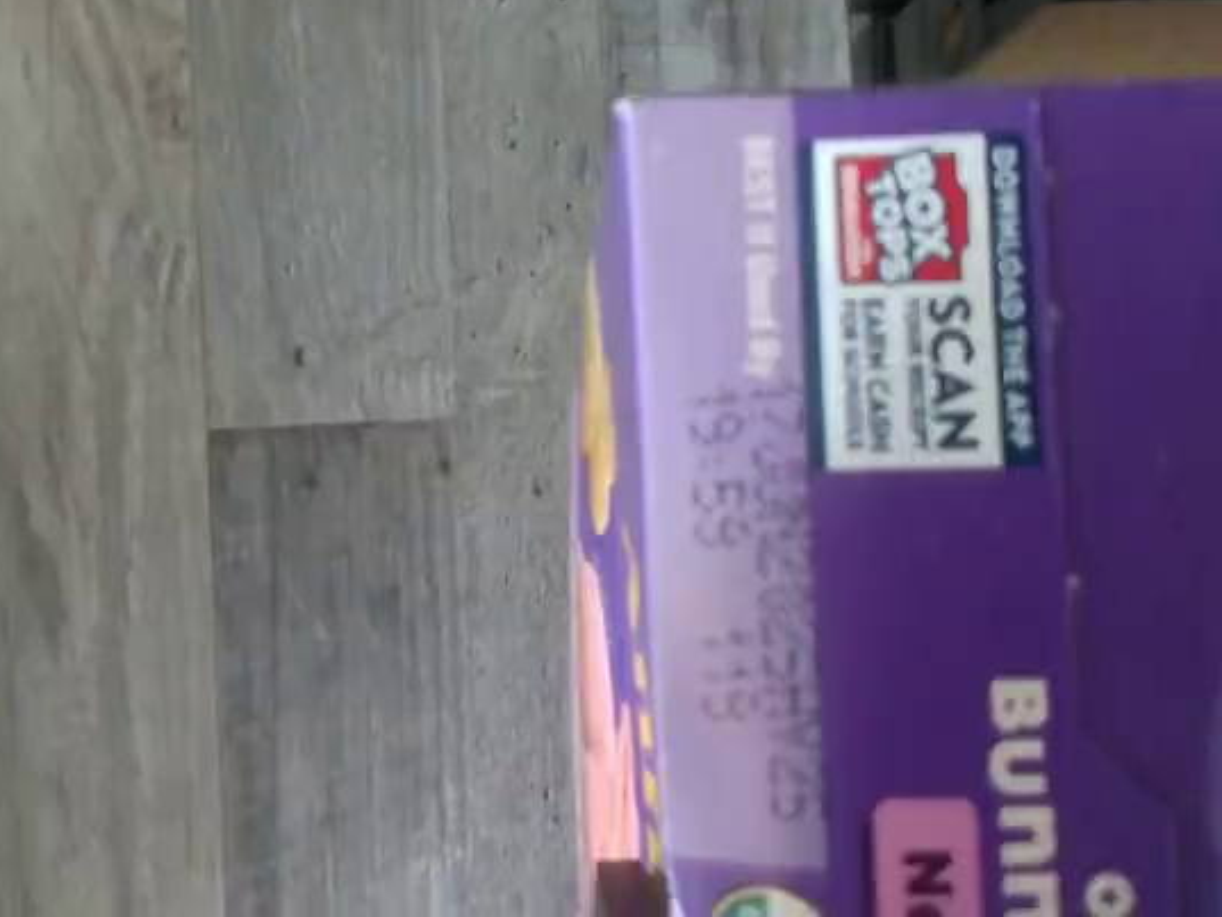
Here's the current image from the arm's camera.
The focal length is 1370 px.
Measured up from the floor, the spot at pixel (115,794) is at 0.0 in.
